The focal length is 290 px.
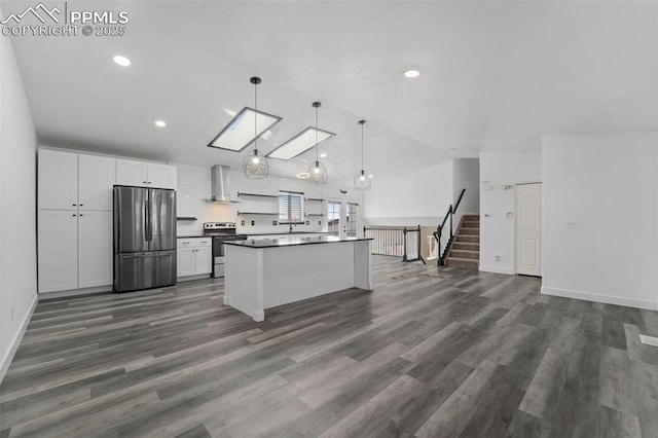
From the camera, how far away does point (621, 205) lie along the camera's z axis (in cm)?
427

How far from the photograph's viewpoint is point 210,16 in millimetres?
2533

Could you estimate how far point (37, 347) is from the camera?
9.34 ft

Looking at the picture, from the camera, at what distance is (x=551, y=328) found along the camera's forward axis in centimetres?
334

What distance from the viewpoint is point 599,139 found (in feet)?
14.5

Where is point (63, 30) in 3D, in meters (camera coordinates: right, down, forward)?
(-2.61, -1.85, 2.81)

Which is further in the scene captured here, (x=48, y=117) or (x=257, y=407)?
(x=48, y=117)

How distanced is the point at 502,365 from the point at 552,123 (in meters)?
3.66

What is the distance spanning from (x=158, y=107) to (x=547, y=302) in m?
6.61

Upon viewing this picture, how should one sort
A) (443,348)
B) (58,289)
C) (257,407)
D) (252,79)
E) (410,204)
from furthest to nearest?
(410,204), (58,289), (252,79), (443,348), (257,407)

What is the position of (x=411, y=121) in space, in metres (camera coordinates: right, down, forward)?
(1.41, -1.65, 4.88)

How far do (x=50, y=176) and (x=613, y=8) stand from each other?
698 centimetres

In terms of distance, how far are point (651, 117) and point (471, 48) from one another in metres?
3.00

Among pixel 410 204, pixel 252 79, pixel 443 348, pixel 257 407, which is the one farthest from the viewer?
pixel 410 204

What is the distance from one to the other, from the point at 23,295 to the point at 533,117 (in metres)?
6.81

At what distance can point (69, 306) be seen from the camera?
164 inches

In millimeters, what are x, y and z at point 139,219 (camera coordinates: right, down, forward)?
(-3435, 9, 5191)

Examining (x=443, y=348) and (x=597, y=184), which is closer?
(x=443, y=348)

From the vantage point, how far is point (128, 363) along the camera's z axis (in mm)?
2518

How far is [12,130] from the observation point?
9.05 feet

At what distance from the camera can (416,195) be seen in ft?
32.9

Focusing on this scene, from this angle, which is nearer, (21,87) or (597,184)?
(21,87)

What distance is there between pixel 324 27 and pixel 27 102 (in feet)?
13.4
